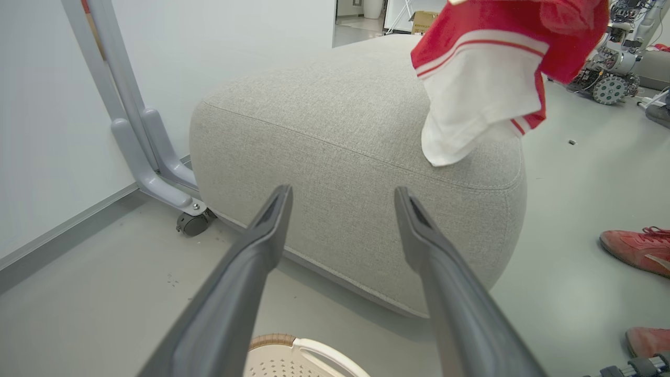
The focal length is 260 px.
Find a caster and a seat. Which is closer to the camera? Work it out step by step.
Caster: at (191, 222), depth ≈ 57.5 cm
Seat: at (335, 173), depth ≈ 33.3 cm
Comparison: 33.3 < 57.5
Closer to the camera: seat
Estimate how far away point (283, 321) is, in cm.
46.3
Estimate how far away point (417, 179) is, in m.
0.303
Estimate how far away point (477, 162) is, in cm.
30.6
